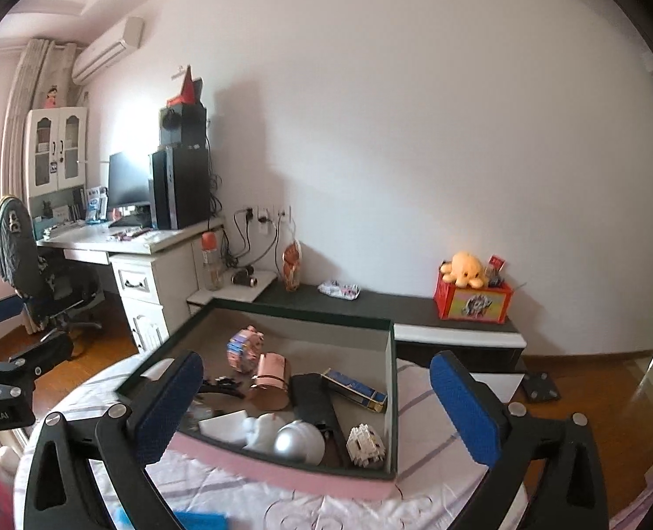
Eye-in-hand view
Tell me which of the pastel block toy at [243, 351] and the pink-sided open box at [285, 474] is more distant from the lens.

the pastel block toy

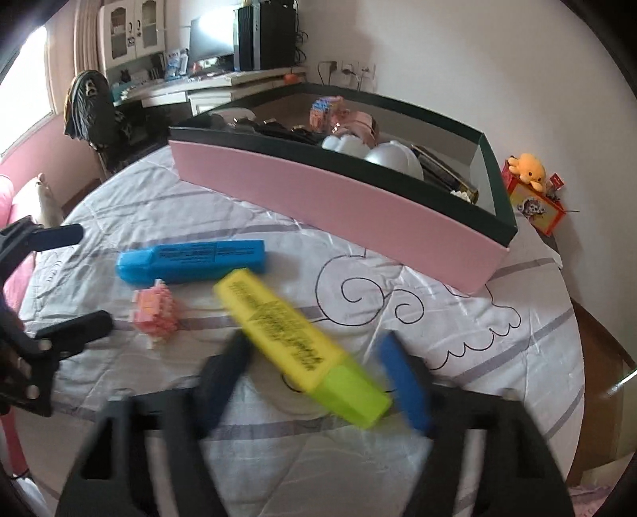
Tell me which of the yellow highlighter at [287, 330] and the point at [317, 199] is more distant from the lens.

the point at [317, 199]

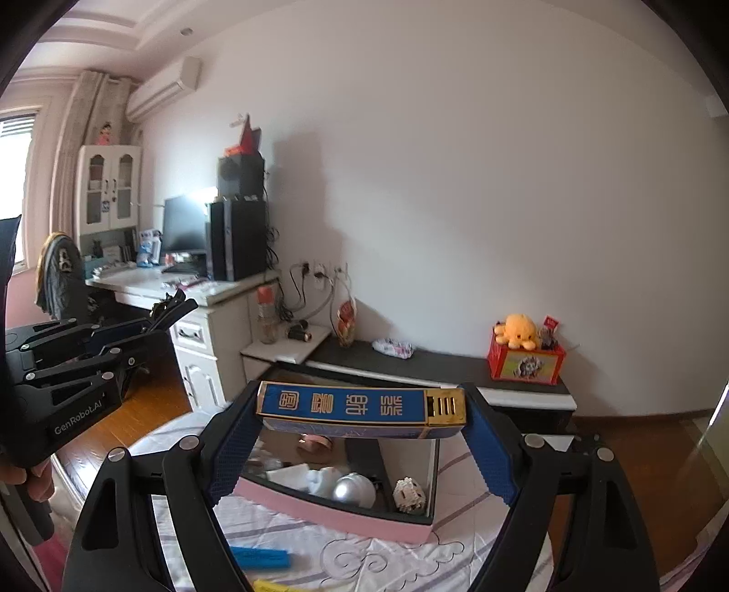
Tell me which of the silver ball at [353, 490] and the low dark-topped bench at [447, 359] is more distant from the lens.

the low dark-topped bench

